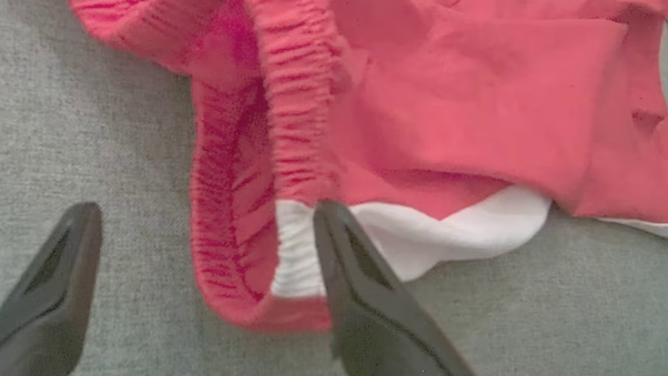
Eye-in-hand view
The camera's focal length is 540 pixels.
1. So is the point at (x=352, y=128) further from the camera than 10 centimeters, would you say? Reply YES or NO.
YES
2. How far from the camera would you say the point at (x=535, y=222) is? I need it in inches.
8.2 inches.
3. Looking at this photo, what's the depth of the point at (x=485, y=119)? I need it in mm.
The camera is 224 millimeters from the point at (x=485, y=119).
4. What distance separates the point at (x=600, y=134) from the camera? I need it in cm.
Roughly 27.8 centimeters from the viewpoint.
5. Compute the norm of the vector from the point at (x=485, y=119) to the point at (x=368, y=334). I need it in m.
Just about 0.157 meters.
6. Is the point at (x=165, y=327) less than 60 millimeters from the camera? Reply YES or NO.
NO
